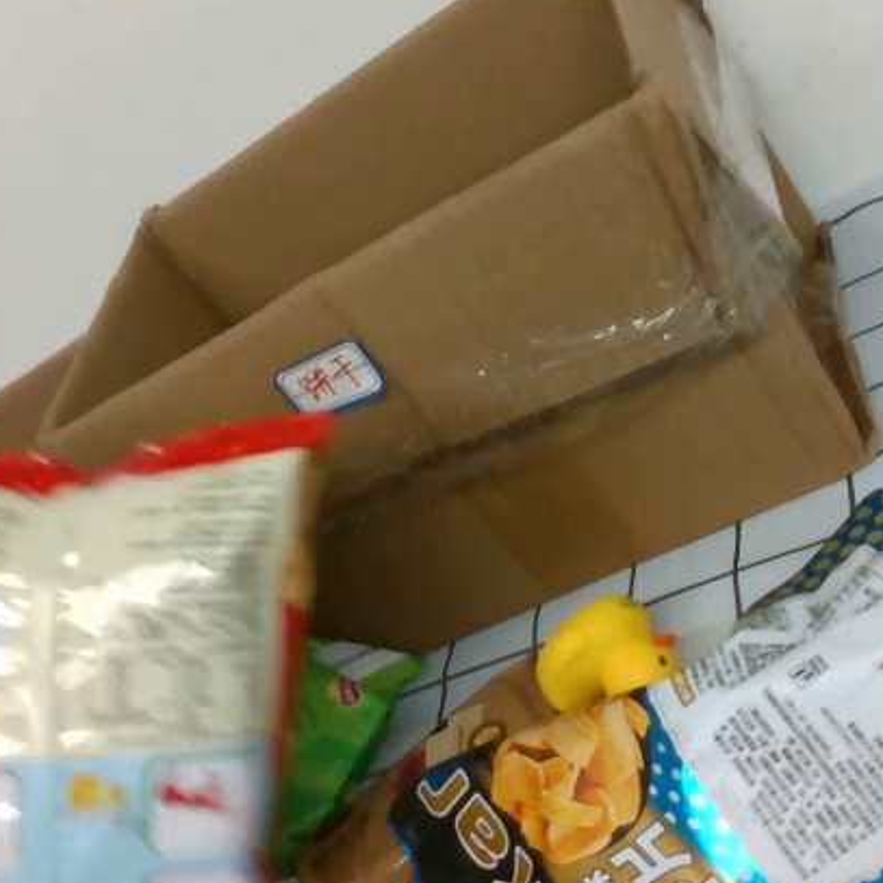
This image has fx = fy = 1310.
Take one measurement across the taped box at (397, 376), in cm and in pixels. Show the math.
Actual size ≈ 24.3 cm
Edge pixels: (272, 133), (517, 610)
Size in pixels = sqrt((517 - 272)^2 + (610 - 133)^2) = 536 px
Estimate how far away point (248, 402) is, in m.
0.49
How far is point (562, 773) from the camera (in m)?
0.43
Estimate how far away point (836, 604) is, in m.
0.41
